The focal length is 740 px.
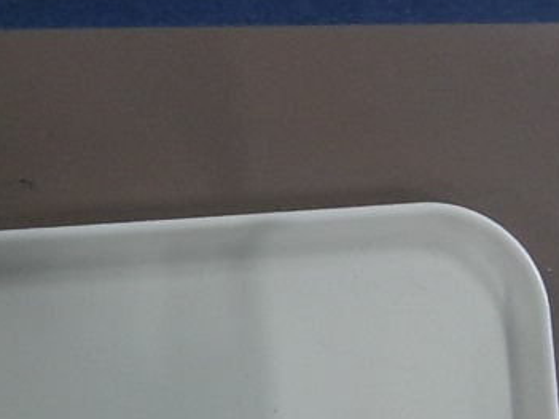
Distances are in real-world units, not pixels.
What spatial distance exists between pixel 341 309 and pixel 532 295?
5.4 cm

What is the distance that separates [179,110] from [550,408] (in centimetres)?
13.7

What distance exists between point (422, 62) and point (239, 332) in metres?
0.10

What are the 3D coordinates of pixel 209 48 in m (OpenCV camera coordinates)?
(-0.020, -0.047, 0.224)

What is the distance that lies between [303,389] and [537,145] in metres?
0.10

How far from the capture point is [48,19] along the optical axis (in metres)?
0.23

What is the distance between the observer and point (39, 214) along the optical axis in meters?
0.22

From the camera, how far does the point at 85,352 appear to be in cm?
21.0

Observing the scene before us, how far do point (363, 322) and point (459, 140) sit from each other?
61 mm

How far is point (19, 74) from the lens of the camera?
22.3cm

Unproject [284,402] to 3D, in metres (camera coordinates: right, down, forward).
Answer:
(0.001, 0.055, 0.208)

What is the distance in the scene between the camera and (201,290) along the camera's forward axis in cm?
21.2

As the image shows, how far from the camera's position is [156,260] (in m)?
0.21

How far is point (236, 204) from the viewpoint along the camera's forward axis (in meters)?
0.22

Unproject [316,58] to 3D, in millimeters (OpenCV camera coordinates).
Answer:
(11, -45, 224)

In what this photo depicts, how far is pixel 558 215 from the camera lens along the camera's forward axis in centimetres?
21.7

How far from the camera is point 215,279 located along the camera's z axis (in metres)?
0.21

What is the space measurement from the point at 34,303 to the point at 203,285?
47mm
